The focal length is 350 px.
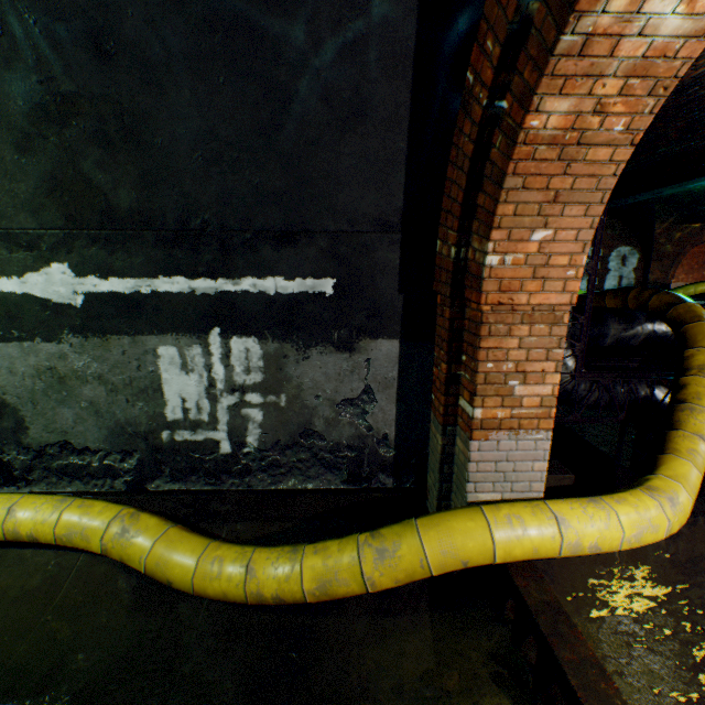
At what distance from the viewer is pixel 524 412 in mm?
2771

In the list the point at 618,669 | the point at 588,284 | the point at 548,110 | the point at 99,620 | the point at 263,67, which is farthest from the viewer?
the point at 588,284

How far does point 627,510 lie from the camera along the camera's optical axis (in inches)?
108

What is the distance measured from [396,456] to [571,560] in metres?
1.84

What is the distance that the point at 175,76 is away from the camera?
2.29 metres

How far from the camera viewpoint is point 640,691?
7.94 feet

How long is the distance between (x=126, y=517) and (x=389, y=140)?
12.6 feet

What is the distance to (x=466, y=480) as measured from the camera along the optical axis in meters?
2.89

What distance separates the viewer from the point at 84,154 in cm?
262

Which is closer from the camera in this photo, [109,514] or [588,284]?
[109,514]

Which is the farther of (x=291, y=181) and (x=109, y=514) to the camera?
(x=109, y=514)

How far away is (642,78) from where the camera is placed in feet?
5.77

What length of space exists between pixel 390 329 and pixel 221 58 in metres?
2.28

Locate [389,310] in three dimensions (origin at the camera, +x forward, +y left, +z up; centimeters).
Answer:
(322, -34, 39)

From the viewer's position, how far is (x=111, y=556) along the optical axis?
3.05 meters

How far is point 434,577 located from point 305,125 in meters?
3.84

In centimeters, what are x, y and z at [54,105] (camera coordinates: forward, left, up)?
(240, 203, 168)

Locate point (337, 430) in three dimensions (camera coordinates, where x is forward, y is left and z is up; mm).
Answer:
(3514, 148, -774)

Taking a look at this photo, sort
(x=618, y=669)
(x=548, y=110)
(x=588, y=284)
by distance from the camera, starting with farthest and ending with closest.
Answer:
(x=588, y=284) > (x=618, y=669) > (x=548, y=110)

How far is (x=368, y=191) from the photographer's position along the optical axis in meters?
2.82

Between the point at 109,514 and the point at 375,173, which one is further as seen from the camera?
the point at 109,514

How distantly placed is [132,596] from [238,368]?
2.11m

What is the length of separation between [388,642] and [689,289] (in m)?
14.5
